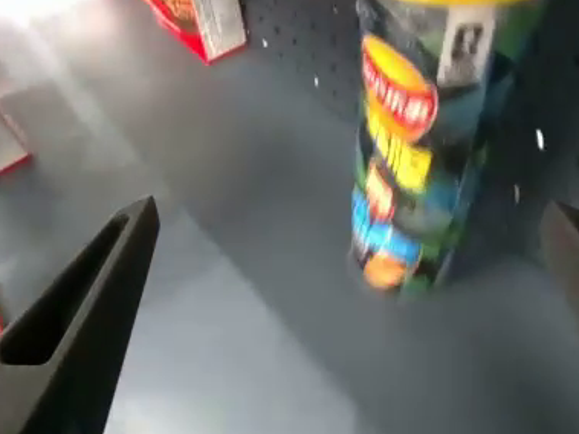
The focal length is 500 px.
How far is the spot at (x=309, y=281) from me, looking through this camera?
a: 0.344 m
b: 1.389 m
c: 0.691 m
a
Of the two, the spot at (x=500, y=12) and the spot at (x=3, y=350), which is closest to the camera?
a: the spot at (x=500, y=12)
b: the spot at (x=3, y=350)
b
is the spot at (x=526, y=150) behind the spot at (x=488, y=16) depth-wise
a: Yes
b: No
a
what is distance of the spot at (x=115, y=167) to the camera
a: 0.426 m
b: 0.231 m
a
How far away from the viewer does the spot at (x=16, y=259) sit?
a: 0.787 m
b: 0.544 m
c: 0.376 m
c
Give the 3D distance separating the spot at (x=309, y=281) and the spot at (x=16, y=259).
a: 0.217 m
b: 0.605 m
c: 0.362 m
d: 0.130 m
a
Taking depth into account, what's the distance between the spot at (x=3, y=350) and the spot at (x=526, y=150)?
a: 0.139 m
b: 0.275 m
b
